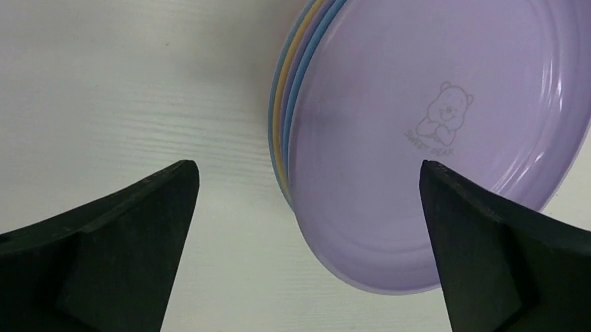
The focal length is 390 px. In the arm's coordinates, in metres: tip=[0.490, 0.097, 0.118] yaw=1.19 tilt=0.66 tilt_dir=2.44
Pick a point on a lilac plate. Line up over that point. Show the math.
Lilac plate: at (461, 59)
Spot straight below the gripper: (295, 145)
Offset right in the picture: about 0.100 m
Offset up in the picture: about 0.033 m
Picture right, in the arm's axes = (cos(yaw), sin(yaw)) = (cos(1.19), sin(1.19)) = (0.372, 0.928)
Picture up, in the arm's axes = (-sin(yaw), cos(yaw)) = (-0.928, 0.372)
Move = offset right * picture right + offset up * picture up = 0.100 * (0.372, 0.928) + 0.033 * (-0.928, 0.372) = (0.007, 0.105) m
Target = tip + move = (0.490, 0.097) + (0.007, 0.105) = (0.497, 0.202) m
Distance to move = sqrt(0.007^2 + 0.105^2) = 0.105 m
Lined up to begin with (within 0.02 m)? 0.105 >= 0.02, so no
